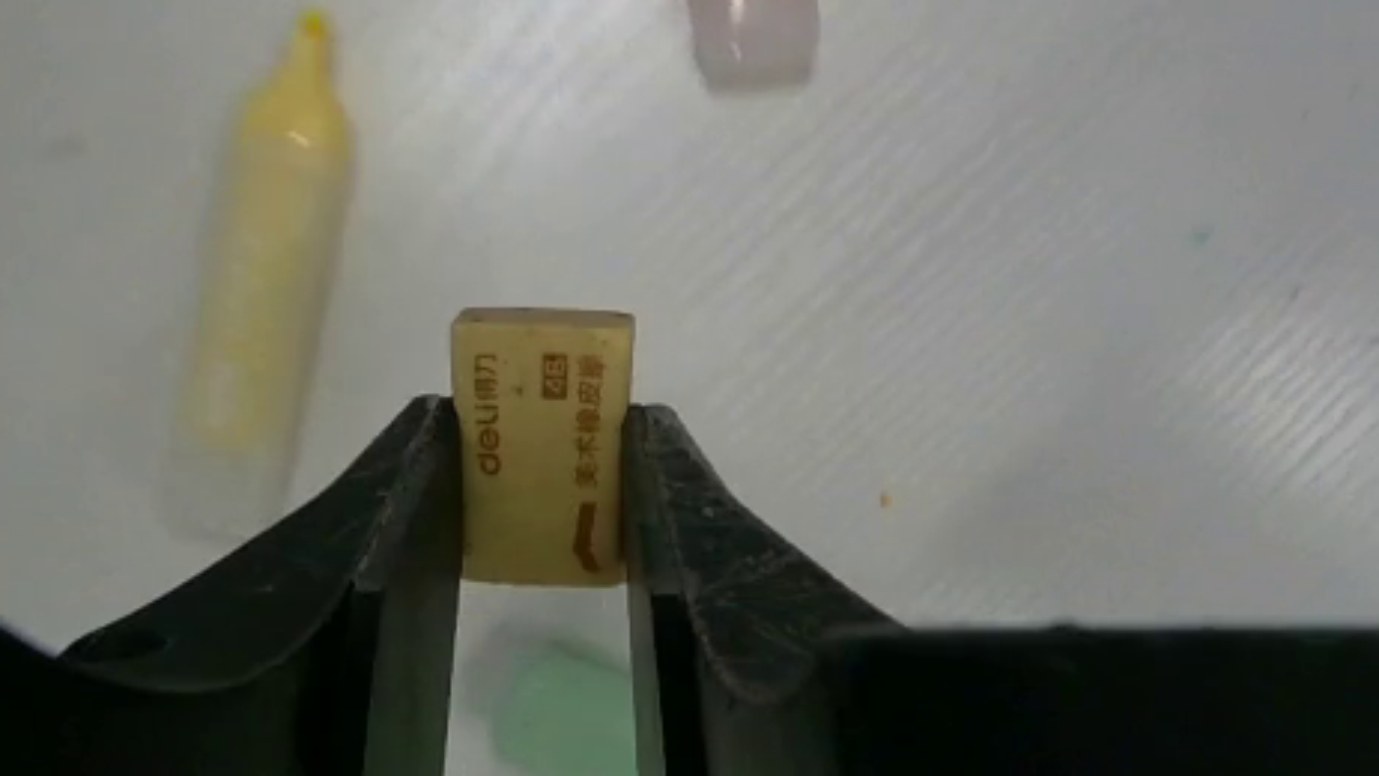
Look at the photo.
Hey, how wide's the yellow marker at 294,153, in inches? Roughly is fine. Spell it out. Answer: One inch
What is the maximum extent of the yellow marker at 294,153, in inches? Roughly is fine. Spell it out. Answer: Four inches
